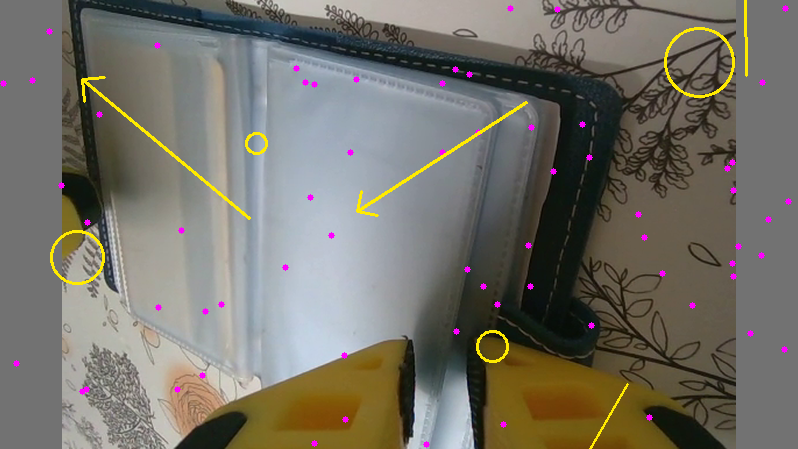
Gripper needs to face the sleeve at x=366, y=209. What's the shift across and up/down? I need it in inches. 1 inch to the left / 1 inch up
